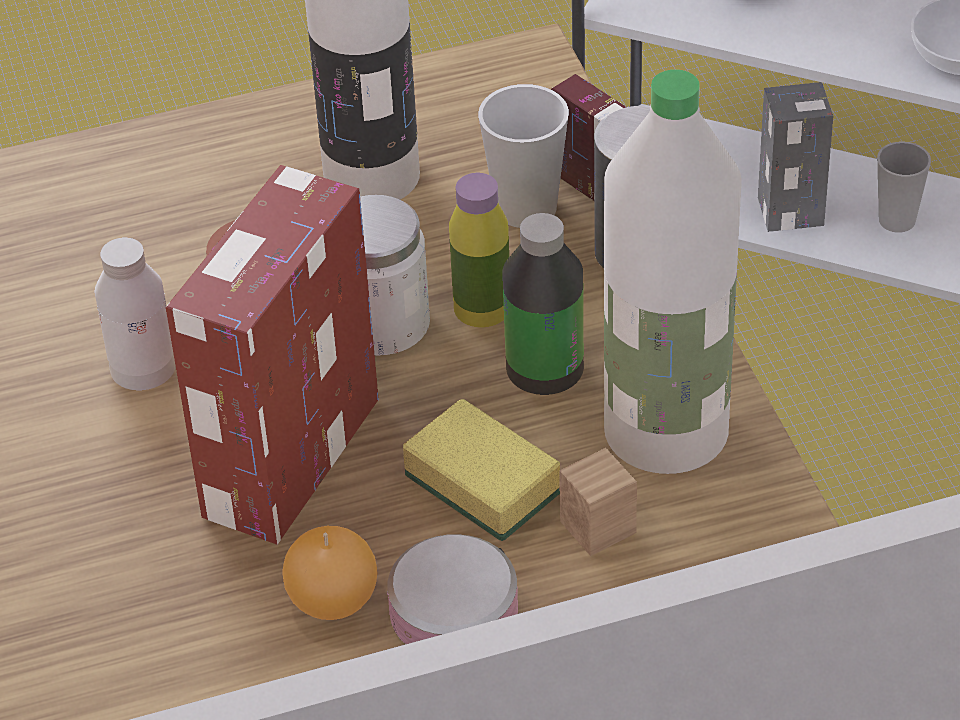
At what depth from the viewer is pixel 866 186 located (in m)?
3.31

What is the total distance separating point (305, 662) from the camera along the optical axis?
5.418 feet

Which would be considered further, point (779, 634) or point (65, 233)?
point (65, 233)

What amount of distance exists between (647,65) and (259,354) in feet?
6.54

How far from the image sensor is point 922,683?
52.74 inches

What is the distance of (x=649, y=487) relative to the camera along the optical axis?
1.75m

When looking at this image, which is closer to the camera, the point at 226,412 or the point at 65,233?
the point at 226,412

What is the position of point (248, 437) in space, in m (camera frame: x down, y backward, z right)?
(0.051, -1.653, -0.151)

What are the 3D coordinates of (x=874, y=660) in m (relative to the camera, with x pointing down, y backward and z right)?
(0.156, -1.311, 0.205)

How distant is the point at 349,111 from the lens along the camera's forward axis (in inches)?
74.65

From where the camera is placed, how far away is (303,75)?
3530 millimetres

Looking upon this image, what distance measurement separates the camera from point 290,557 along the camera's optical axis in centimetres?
165.3

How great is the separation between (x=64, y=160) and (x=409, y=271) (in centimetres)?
37.0

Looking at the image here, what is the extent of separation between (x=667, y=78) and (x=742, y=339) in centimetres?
158.5

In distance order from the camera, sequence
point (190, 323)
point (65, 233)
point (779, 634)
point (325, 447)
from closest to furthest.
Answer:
point (779, 634) < point (190, 323) < point (325, 447) < point (65, 233)

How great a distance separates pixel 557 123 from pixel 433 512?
13.57 inches

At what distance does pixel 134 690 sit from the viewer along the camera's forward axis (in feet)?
5.38
